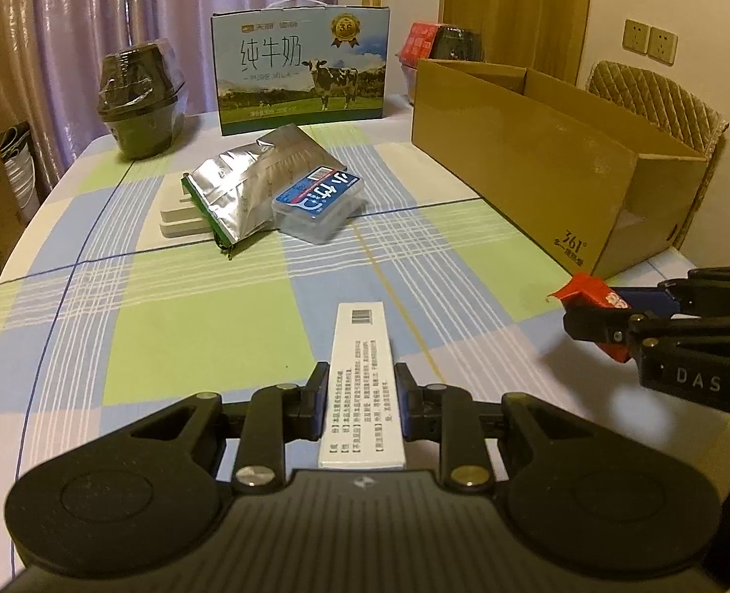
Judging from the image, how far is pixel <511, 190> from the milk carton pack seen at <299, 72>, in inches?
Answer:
14.6 in
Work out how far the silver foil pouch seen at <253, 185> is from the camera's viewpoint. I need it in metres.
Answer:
It's about 0.316 m away.
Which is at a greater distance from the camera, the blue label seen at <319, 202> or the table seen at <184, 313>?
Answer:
Looks like the blue label.
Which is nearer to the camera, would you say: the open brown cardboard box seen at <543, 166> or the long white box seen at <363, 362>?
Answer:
The long white box sits closer.
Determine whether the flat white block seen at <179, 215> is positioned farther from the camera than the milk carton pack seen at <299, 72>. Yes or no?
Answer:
No.
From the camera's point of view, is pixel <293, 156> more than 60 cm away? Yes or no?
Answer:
No.
